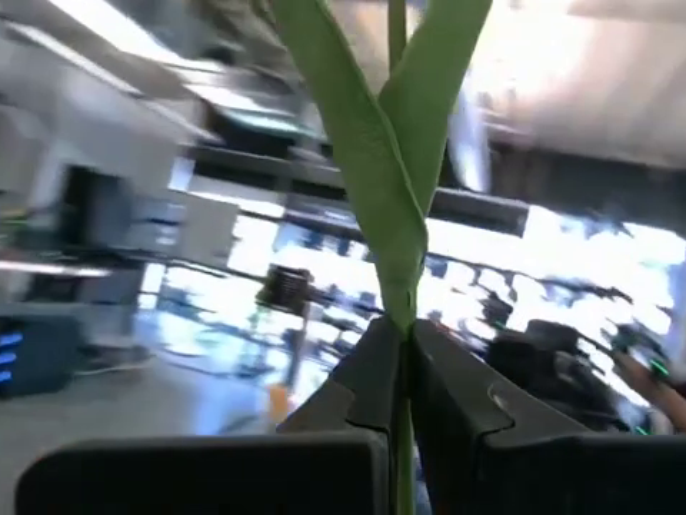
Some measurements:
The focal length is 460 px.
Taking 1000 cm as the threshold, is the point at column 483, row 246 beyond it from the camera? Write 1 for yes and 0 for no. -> 0
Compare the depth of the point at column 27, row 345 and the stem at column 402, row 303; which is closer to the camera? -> stem at column 402, row 303
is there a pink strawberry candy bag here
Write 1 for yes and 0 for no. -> 0
